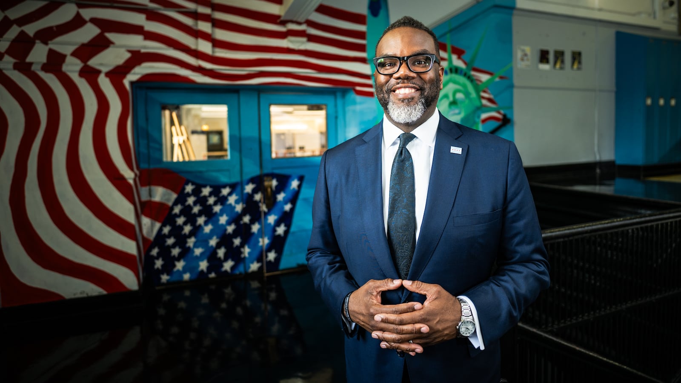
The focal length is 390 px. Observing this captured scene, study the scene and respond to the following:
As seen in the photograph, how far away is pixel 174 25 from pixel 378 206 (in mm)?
3708

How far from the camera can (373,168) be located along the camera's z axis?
1.24m

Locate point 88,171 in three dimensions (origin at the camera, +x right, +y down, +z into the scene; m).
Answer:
(-2.37, -0.19, 3.70)

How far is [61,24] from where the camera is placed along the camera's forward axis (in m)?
3.54

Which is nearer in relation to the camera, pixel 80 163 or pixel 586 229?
pixel 586 229

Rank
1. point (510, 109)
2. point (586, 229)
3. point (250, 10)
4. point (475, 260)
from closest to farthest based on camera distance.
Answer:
1. point (475, 260)
2. point (586, 229)
3. point (250, 10)
4. point (510, 109)

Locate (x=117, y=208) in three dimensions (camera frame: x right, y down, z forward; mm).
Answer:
(-2140, 161, 3779)

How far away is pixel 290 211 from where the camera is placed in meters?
4.76

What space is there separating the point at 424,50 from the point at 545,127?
620 centimetres

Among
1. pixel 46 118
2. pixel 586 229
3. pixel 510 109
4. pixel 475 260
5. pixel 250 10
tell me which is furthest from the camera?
pixel 510 109

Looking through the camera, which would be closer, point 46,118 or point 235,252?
point 46,118

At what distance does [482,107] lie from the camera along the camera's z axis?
6.11 metres

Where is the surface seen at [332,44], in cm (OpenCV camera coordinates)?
(-9, -173, 462)

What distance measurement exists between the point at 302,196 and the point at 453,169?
12.3 feet

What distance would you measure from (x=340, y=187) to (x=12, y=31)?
378 cm

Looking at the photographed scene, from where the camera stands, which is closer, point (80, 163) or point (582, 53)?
point (80, 163)

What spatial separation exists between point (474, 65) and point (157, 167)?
4.76 metres

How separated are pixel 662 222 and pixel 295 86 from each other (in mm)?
3558

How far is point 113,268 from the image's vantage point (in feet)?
12.4

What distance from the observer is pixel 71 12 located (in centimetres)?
358

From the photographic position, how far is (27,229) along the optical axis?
355cm

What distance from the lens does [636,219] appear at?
247cm

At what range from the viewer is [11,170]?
11.5 feet
